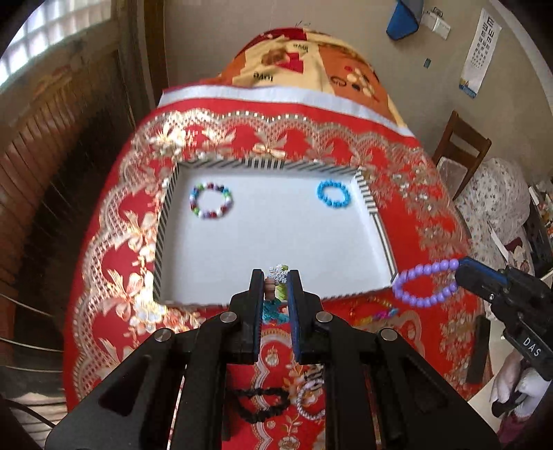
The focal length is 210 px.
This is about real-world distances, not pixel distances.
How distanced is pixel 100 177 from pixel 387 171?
734 millimetres

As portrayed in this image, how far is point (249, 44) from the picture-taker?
0.51m

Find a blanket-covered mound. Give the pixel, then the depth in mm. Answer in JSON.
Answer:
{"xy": [311, 62], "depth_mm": 471}

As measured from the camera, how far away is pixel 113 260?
252 millimetres

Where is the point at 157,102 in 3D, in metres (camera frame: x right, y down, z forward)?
(-0.435, -0.465, 0.614)

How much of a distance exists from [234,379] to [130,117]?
2.436ft

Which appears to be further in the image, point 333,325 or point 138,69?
point 138,69

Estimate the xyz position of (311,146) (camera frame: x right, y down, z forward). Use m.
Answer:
(0.082, -0.172, 0.430)

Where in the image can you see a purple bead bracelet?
(425,283)

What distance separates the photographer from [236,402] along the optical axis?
18.7cm

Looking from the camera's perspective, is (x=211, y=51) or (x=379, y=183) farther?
(x=211, y=51)

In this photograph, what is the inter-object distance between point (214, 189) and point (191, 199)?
0.141ft

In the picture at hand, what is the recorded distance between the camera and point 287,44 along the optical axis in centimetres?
49.5

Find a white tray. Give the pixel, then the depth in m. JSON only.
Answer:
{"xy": [270, 249], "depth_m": 0.300}

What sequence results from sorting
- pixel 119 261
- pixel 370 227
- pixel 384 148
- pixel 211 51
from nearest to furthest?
pixel 119 261, pixel 370 227, pixel 384 148, pixel 211 51

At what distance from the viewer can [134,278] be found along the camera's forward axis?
24.6cm

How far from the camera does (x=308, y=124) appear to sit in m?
0.43

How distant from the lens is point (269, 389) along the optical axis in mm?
198

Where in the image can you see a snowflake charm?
(278, 273)

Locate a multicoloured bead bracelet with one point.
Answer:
(211, 200)

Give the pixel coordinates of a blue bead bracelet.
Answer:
(333, 193)

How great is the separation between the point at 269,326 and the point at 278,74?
54.7 cm

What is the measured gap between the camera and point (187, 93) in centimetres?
40.3
